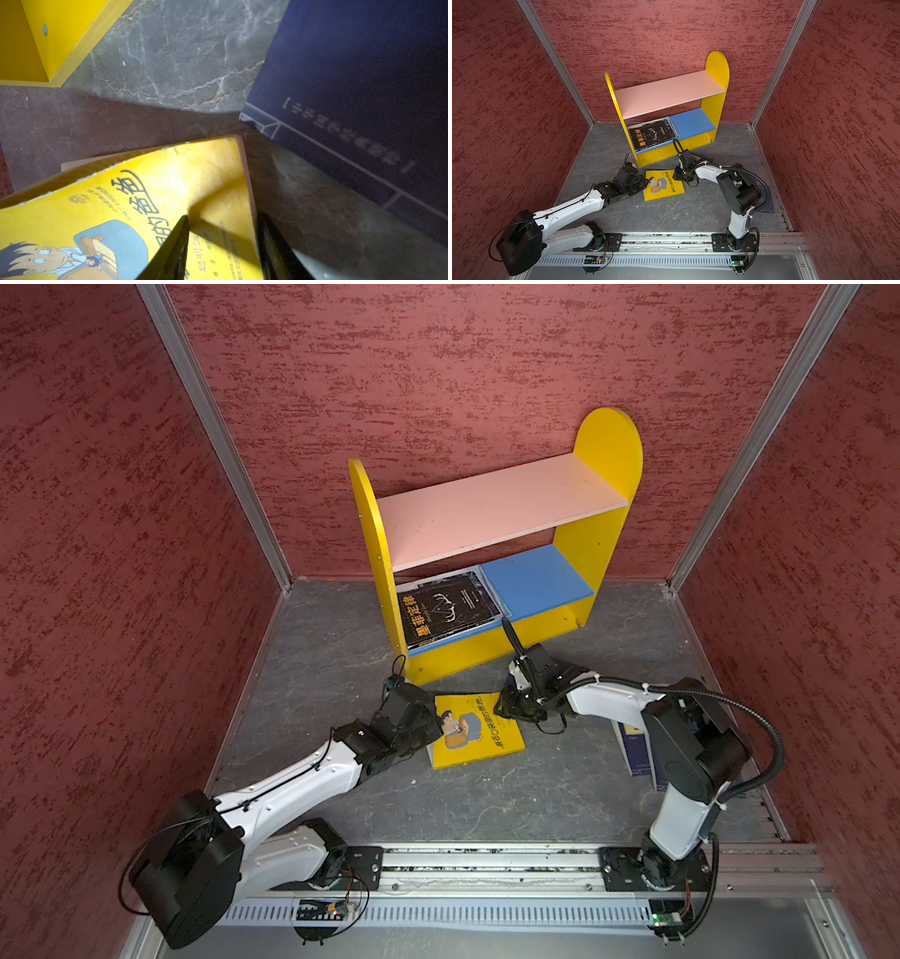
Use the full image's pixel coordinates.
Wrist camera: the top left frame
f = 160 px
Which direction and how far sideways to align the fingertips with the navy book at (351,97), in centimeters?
5.0 cm right
